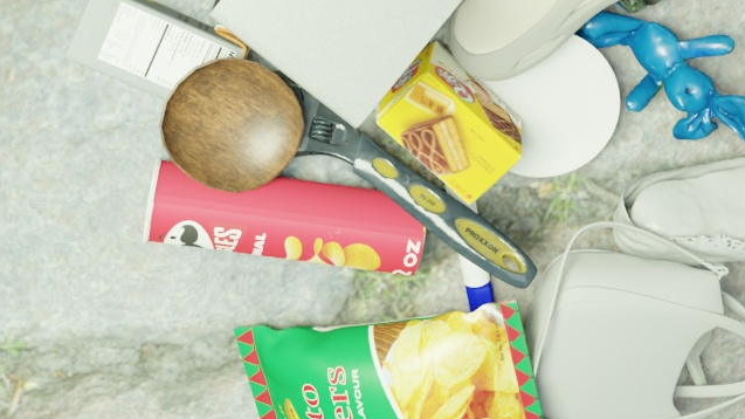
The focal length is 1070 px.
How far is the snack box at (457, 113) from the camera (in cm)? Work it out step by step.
Endpoints: (400, 76), (503, 176)
Physical span ≈ 11.6 cm
Apparent span = √((503 - 400)² + (176 - 76)²) = 144 px
Depth = focal length · physical span / apparent span = 1070 · 11.6 / 144 = 86.2 cm
